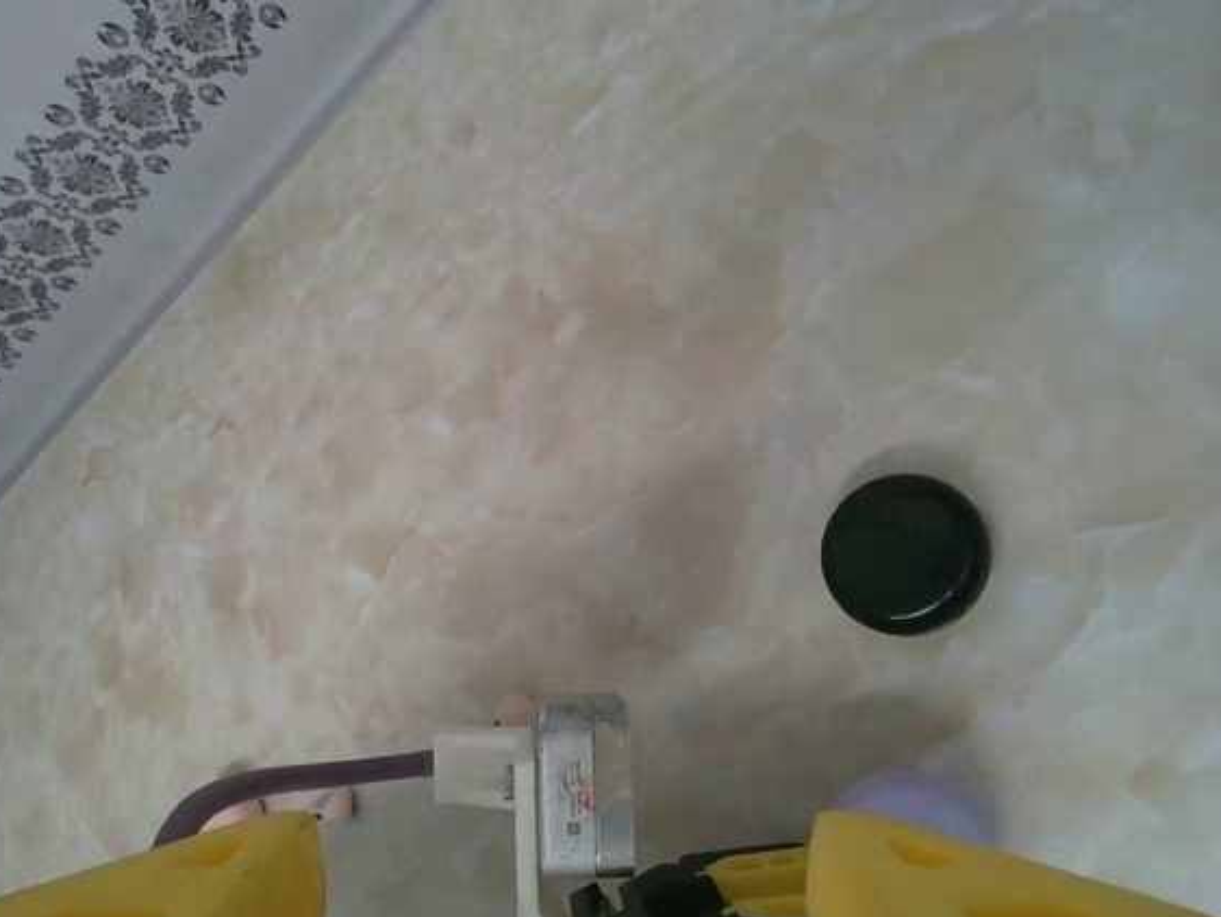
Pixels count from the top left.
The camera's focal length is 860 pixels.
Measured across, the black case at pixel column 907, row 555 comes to 48 mm.
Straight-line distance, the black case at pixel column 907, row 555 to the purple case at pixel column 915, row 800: 70 mm.
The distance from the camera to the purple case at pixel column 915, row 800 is 241 mm.
